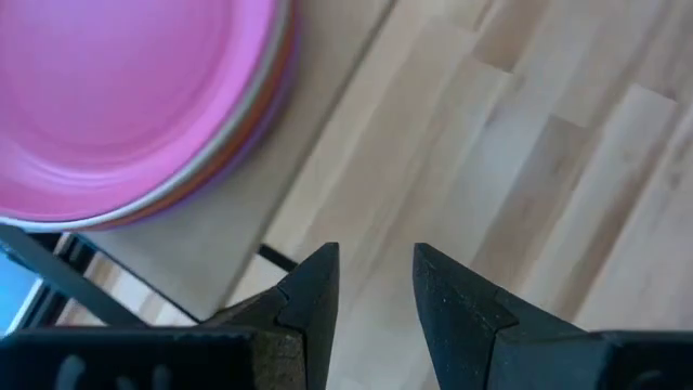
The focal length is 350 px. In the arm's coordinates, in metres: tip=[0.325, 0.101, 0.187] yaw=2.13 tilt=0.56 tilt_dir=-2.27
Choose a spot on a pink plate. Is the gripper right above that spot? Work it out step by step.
Pink plate: pixel (126, 70)
Where the gripper would land: (405, 260)
Offset right in the image ≈ -0.118 m
Offset up in the image ≈ 0.085 m
Image right, in the arm's axes = (cos(yaw), sin(yaw)) = (cos(2.13), sin(2.13)) = (-0.531, 0.848)
Image up, in the arm's axes = (-sin(yaw), cos(yaw)) = (-0.848, -0.531)
Move = offset right × image right + offset up × image up = -0.118 × (-0.531, 0.848) + 0.085 × (-0.848, -0.531) = (-0.009, -0.145) m
Target = tip + move = (0.325, 0.101) + (-0.009, -0.145) = (0.316, -0.044) m
Length of the move = √((-0.009)² + (-0.145)²) = 0.145 m
Lined up (within 0.02 m)? 0.145 ≥ 0.02, so no
